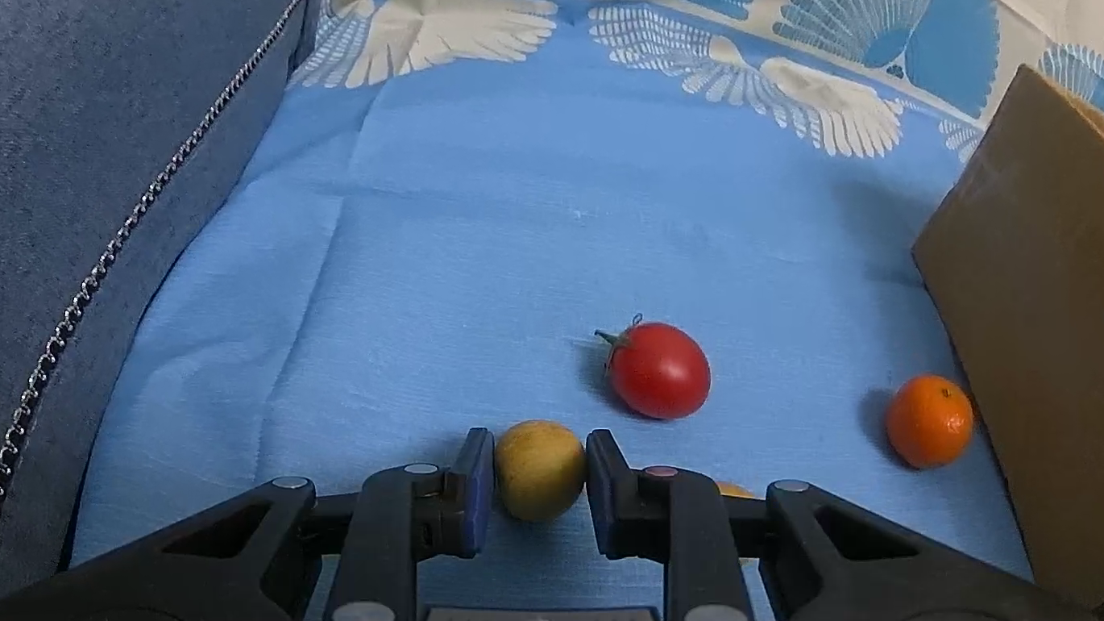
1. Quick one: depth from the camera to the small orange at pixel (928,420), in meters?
About 0.198 meters.
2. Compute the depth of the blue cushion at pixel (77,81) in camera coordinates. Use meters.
About 0.127 meters.
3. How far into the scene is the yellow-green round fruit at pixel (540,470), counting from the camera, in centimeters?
About 13.6 centimeters.
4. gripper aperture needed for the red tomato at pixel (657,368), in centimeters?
About 3.4 centimeters.
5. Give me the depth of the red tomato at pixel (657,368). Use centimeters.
About 19.0 centimeters.
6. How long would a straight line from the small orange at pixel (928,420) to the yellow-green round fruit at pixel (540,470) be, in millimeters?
About 165 millimeters.
